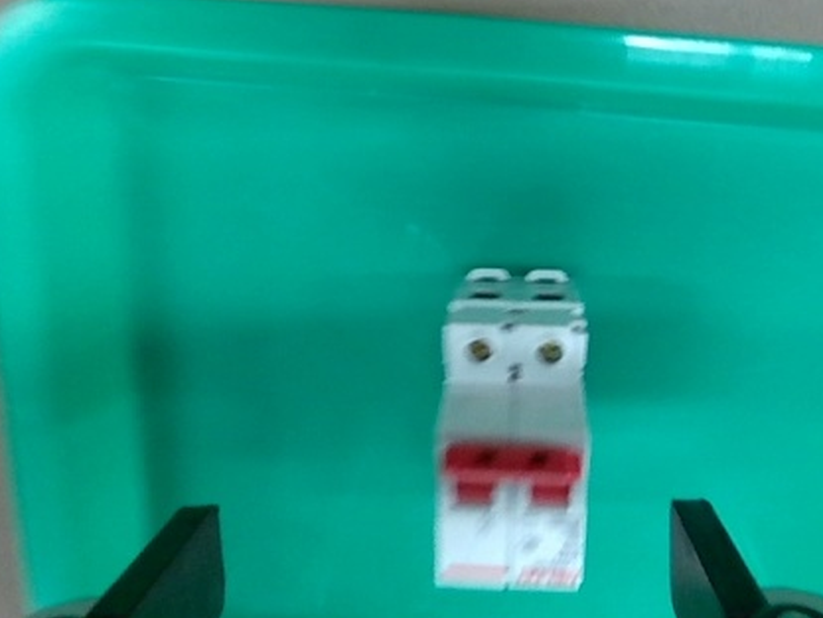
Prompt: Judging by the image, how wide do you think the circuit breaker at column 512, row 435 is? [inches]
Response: In reality, the circuit breaker at column 512, row 435 is 1.3 inches wide.

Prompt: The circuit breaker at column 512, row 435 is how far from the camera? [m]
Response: The distance between the lens and the circuit breaker at column 512, row 435 is 0.175 metres.

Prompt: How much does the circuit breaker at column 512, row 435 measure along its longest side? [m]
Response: End to end, the circuit breaker at column 512, row 435 spans about 0.083 metres.

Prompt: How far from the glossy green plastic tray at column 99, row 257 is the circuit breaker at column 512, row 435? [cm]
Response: In the real scene, the circuit breaker at column 512, row 435 and the glossy green plastic tray at column 99, row 257 are separated by 14.1 centimetres, point to point.

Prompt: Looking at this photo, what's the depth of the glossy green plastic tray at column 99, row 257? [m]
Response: The glossy green plastic tray at column 99, row 257 appears at a camera distance of 0.230 metres.

